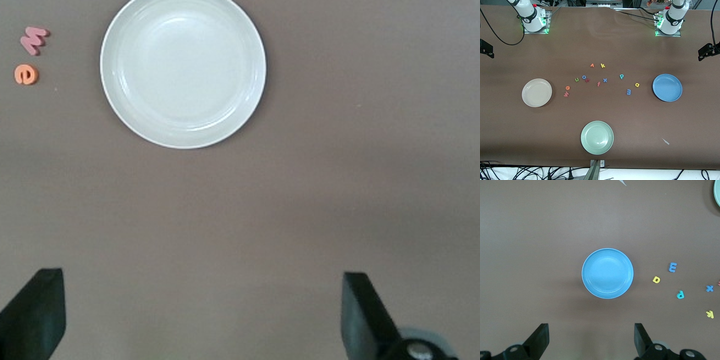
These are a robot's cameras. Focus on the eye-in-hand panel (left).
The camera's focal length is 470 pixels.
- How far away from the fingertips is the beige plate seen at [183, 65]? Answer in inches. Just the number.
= 17.4
